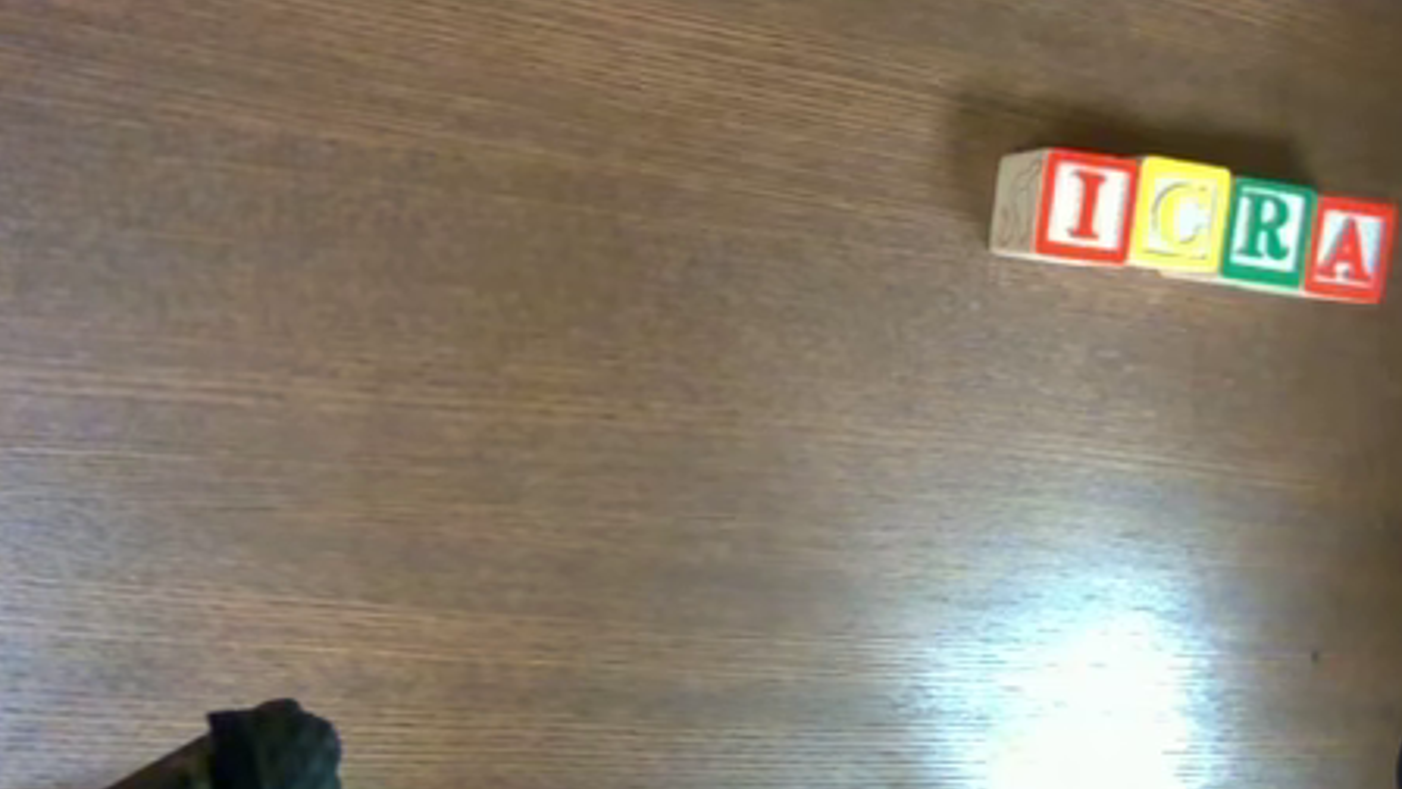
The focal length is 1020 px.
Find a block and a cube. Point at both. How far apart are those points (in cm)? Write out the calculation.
Block: at (1353, 220), depth ≈ 30.8 cm
Cube: at (1187, 189), depth ≈ 29.1 cm
Gap across the image ≈ 5.7 cm
Depth gap = 30.8 - 29.1 = 1.7 cm
Total distance = √(gap across the image² + depth gap²) = √(5.7² + 1.7²) = 5.9 cm
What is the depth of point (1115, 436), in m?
0.33
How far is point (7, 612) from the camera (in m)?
0.25
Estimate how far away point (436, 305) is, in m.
0.27
